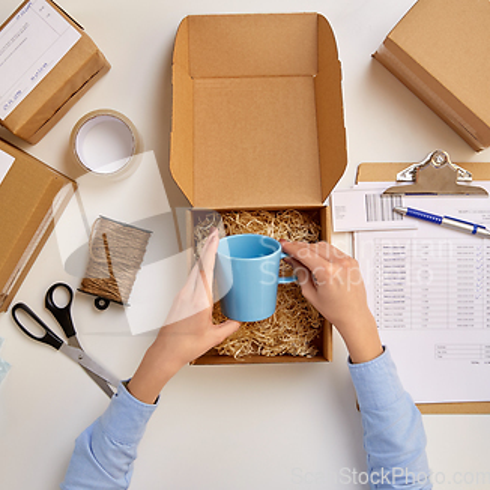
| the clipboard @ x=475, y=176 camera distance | 0.663 m |
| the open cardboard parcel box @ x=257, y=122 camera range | 0.634 m |
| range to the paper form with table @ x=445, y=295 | 0.662 m |
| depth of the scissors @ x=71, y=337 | 0.659 m |
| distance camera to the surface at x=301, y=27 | 0.629 m |
